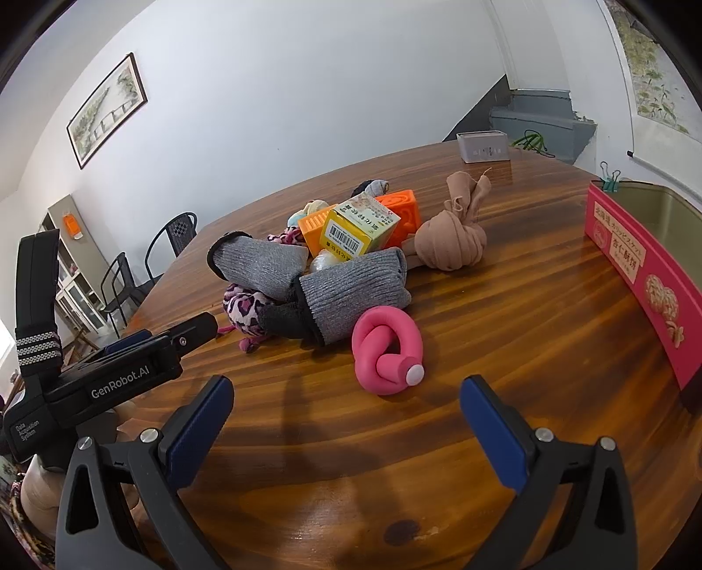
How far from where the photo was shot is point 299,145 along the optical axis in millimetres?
1702

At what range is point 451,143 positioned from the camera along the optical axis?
2.268 feet

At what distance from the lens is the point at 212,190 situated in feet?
6.153

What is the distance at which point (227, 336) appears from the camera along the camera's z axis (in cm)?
26.5

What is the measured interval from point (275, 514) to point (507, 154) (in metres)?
0.659

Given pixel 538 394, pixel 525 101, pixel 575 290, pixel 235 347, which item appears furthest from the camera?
pixel 525 101

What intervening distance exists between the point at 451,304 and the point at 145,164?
2.621 m

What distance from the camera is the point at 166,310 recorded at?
1.280 feet

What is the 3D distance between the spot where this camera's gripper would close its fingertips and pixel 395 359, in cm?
2.6

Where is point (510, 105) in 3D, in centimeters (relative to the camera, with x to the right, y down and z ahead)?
(128.7, -151.5, 138.7)

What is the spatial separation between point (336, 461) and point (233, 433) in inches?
3.33

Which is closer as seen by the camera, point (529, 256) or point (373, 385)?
point (373, 385)

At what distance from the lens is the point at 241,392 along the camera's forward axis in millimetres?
198

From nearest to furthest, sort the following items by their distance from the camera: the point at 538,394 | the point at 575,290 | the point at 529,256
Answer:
the point at 538,394 → the point at 575,290 → the point at 529,256

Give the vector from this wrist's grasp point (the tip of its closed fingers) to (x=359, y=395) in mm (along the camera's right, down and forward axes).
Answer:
(8, 26, 37)

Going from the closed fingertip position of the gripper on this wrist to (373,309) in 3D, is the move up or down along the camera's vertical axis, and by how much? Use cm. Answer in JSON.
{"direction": "up", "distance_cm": 3.0}

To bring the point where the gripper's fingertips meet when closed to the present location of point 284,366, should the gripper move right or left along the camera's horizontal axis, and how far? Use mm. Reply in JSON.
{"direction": "left", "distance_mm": 49}

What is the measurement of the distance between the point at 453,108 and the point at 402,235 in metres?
1.955

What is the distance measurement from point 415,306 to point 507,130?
194.6 cm

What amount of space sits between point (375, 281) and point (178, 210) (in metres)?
2.434

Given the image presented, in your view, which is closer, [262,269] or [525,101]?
[262,269]

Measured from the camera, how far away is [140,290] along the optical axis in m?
2.180

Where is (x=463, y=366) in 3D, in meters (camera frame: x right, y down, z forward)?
(0.075, 0.043, 0.156)

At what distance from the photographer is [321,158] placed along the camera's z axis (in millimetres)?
1767

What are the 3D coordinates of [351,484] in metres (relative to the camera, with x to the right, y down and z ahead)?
(0.003, 0.100, 0.120)

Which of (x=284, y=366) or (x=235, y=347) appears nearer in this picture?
(x=284, y=366)

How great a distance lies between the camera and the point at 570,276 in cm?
17.2
